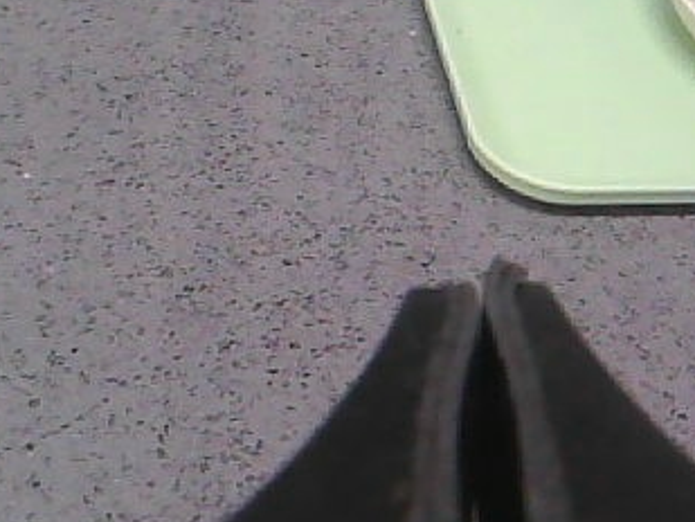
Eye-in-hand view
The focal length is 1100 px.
**Is the spot at pixel (675, 340) at a shallower depth than the spot at pixel (228, 77)? Yes or no?**
yes

**From where the camera sits, does the spot at pixel (617, 388) lie nearer than the spot at pixel (95, 46)? Yes or no?**
yes

**I'd like the distance from the camera to the spot at pixel (689, 219).**
39.4 centimeters

**How much is the distance from the spot at pixel (455, 484) to the spot at pixel (228, 77)?**
35.8 centimeters

